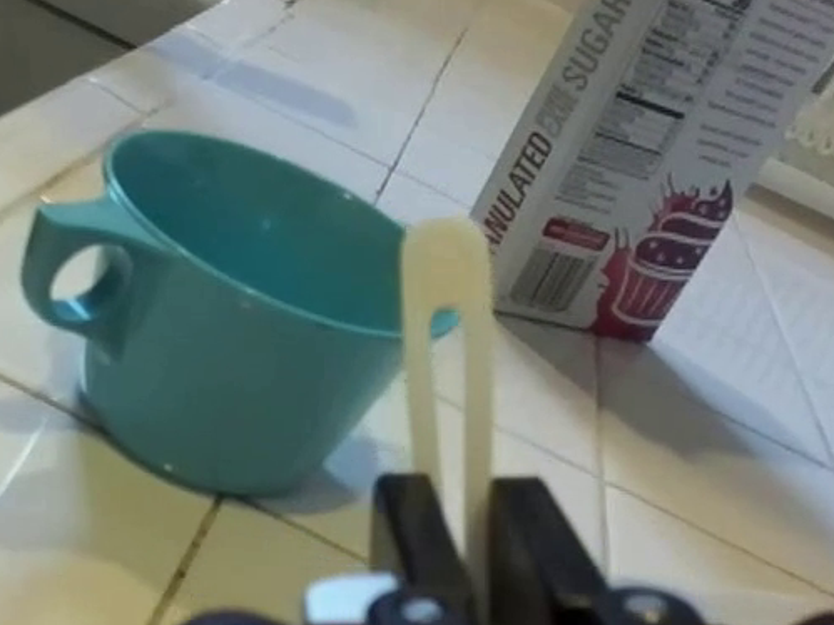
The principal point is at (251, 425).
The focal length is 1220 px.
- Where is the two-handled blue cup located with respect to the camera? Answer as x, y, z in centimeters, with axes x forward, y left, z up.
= (27.3, 0.1, 1.6)
